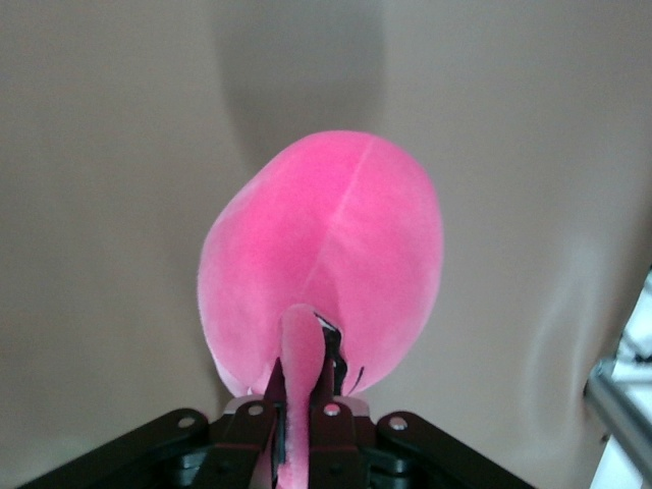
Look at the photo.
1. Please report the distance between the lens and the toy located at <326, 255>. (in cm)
16.2 cm
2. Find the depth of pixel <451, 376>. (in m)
0.537 m
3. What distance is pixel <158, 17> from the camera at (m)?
0.374 m
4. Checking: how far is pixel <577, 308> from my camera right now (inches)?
18.8 in
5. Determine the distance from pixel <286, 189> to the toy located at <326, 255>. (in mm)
37 mm
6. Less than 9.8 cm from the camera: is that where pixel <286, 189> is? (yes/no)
no
